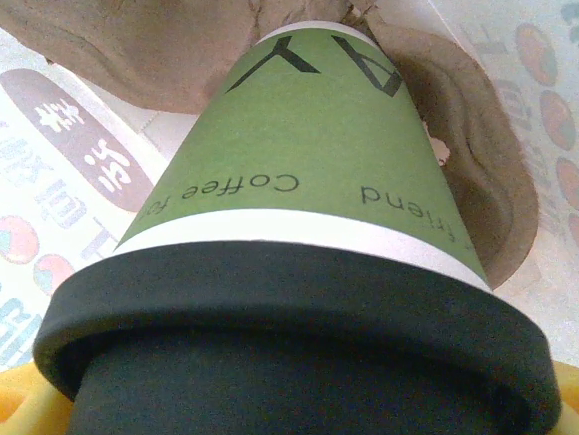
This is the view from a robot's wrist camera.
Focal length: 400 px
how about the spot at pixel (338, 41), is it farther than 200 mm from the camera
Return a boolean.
False
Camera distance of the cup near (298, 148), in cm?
It's 6.8 cm away.
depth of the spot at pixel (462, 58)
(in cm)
Its depth is about 13.5 cm.
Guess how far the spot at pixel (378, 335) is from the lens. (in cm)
Maybe 4.6 cm.
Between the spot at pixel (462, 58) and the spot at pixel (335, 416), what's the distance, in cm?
They're about 12.9 cm apart.
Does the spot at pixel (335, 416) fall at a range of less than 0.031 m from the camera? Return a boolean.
False
